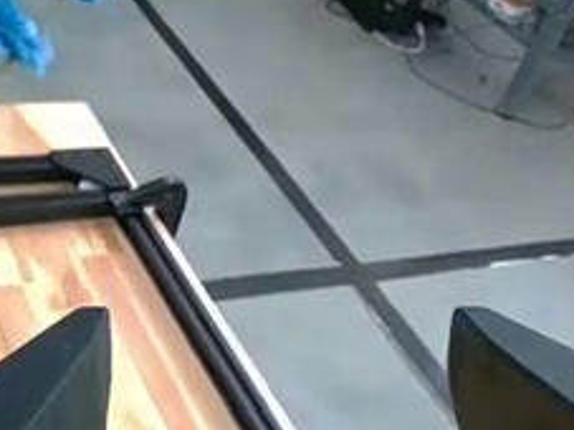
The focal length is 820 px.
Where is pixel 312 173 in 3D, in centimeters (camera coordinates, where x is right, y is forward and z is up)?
(7.0, 252.5, 12.9)

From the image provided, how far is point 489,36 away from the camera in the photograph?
3.676 meters

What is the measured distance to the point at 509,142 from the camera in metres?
3.151

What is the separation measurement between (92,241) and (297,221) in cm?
160.9

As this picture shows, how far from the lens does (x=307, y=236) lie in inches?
89.15

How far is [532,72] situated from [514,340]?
3.367 m

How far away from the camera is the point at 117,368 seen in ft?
1.980

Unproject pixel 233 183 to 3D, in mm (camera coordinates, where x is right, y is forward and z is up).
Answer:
(-158, 2351, 92)

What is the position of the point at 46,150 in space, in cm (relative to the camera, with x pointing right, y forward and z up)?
(-23.4, 78.1, 6.3)

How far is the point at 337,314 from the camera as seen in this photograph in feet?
6.699

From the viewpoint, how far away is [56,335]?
93 millimetres

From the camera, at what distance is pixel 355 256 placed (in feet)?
7.414

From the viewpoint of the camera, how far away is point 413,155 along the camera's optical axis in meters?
2.835

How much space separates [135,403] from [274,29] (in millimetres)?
2857

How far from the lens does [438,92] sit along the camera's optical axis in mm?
3308

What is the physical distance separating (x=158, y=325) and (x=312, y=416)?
1.162 m
